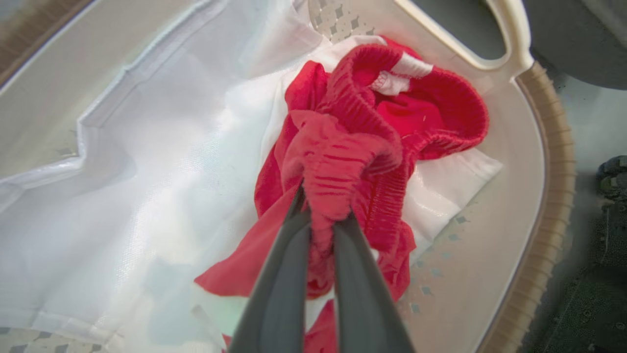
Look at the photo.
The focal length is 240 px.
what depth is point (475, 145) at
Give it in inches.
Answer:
5.7 inches
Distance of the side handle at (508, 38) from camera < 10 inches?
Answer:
Yes
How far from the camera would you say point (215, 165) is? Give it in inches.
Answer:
7.2 inches
